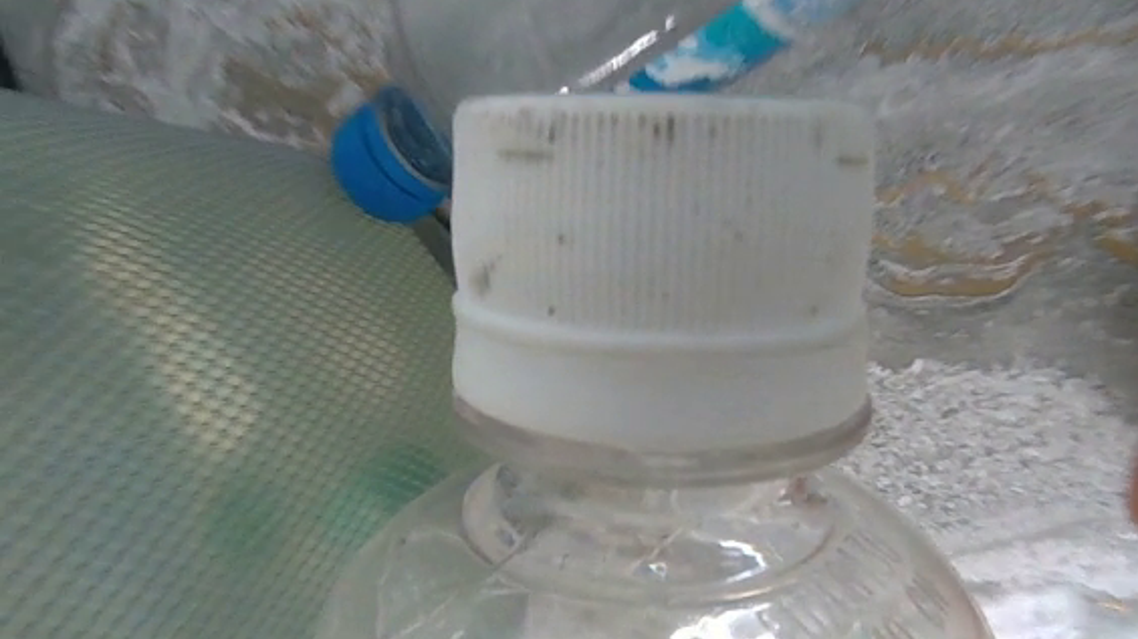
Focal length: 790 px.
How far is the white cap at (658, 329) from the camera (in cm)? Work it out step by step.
Actual span: about 3.1 cm
Endpoints: (656, 456), (664, 95)
Span in the image = sqrt((664 - 656)^2 + (456 - 95)^2) = 361 px
Depth = focal length * actual span / span in the image = 790 * 3.1 / 361 = 6.8 cm
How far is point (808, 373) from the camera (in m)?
0.07
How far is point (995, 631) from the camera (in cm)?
18.5
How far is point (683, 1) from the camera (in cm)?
19.4
